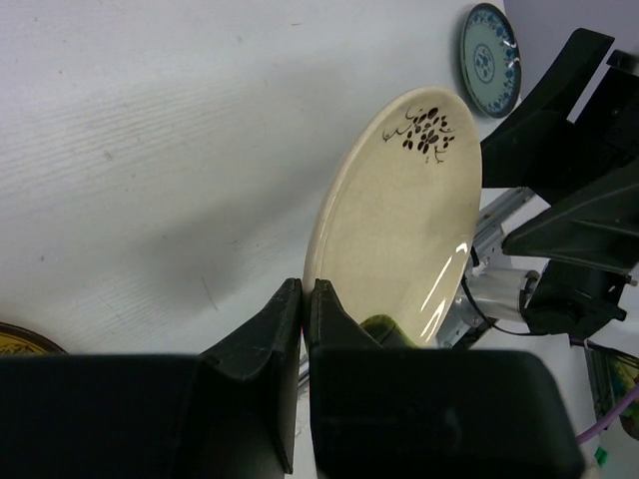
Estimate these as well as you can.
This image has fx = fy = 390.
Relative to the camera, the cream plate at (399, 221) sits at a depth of 179 mm.
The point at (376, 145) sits 149 mm from the camera.
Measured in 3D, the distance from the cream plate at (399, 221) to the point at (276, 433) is 118 mm.
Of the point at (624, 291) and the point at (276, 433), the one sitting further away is the point at (624, 291).
